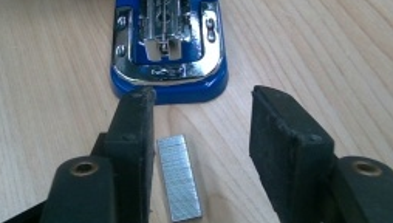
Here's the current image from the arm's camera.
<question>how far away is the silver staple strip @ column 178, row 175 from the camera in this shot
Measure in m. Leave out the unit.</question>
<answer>0.143</answer>
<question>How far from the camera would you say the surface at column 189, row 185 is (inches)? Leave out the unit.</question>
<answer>5.6</answer>
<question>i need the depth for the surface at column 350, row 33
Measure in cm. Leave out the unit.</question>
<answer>18.3</answer>
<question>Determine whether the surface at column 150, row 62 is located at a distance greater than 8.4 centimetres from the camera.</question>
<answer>yes</answer>
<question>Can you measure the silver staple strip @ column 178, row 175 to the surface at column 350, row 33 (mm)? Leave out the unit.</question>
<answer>120</answer>
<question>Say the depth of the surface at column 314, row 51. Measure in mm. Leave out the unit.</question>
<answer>178</answer>
